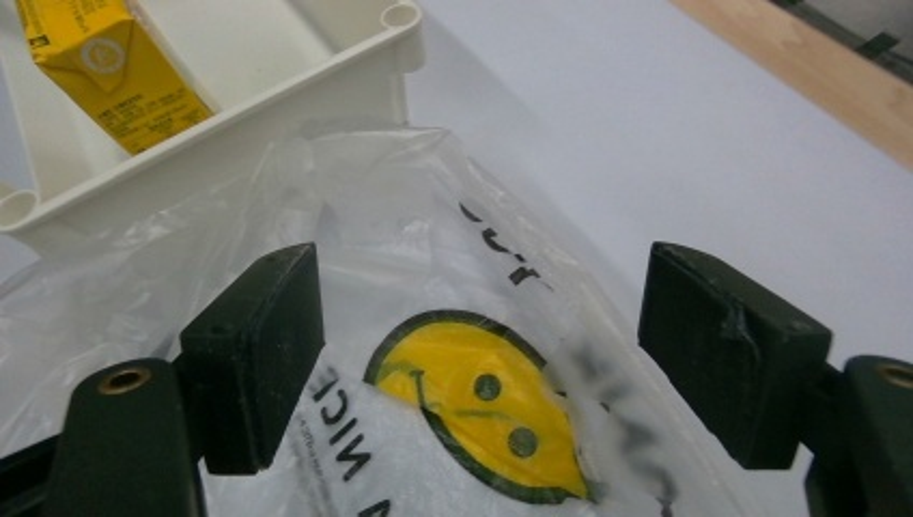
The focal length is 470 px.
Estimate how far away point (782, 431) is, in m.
0.070
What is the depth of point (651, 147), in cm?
25.9
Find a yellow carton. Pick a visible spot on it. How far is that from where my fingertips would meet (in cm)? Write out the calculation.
Where the fingertips would meet: pixel (492, 285), depth ~ 11.2 cm
Yellow carton: pixel (95, 52), depth ~ 18.4 cm
Ahead = object depth - fingertip depth = 18.4 - 11.2 = 7.2 cm
Right of the fingertips ~ -15.1 cm
Down from the fingertips ~ -8.8 cm
Straight-line distance = sqrt(ahead**2 + right**2 + down**2) = sqrt(7.2**2 + (-15.1)**2 + (-8.8)**2) = 18.9 cm
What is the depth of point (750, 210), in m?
0.235
